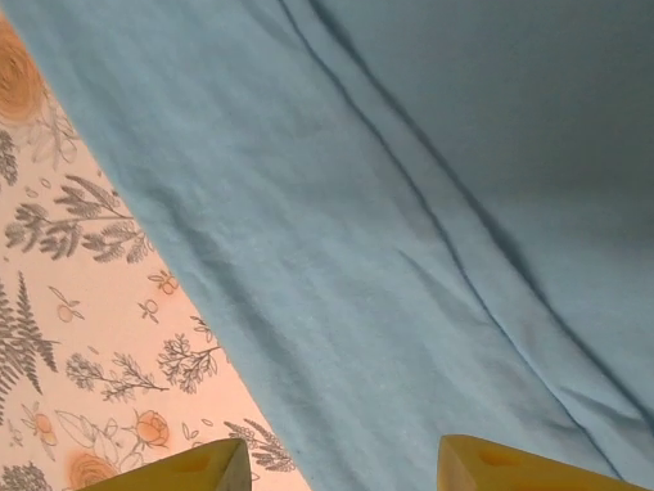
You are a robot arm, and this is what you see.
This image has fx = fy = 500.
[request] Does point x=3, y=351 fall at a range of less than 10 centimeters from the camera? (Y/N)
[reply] N
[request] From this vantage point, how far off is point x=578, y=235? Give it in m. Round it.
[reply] 0.14 meters
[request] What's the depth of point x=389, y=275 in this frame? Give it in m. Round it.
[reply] 0.16 meters
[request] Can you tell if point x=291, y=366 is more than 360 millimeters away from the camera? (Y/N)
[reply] N
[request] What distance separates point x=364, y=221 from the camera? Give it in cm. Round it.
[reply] 16 centimeters
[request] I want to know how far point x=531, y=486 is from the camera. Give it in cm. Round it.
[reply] 7 centimeters
